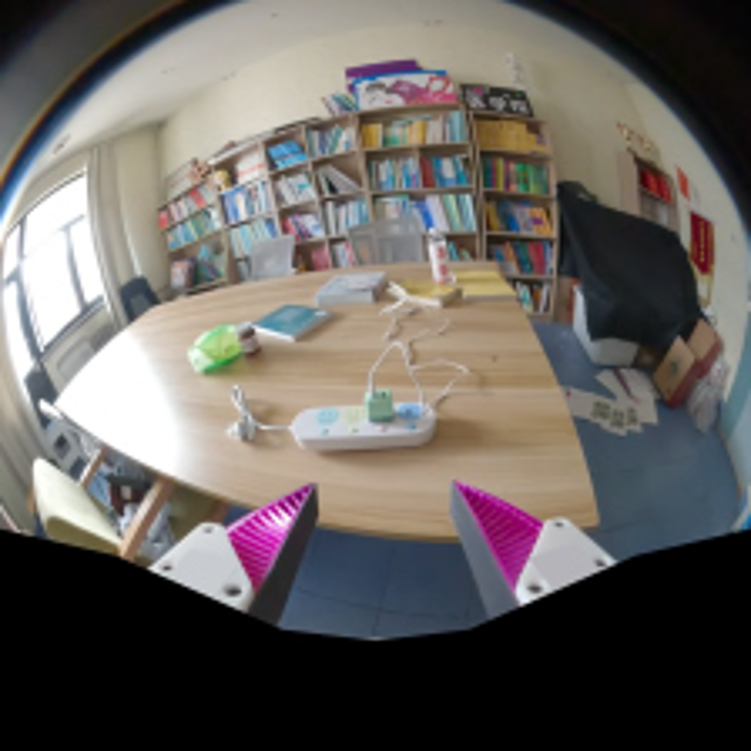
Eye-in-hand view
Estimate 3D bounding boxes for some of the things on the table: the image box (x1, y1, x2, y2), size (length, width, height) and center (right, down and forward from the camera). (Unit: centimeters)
white power strip: [292, 402, 436, 453], [23.2, 7.2, 3.8], [-1.9, 9.0, 47.2] cm

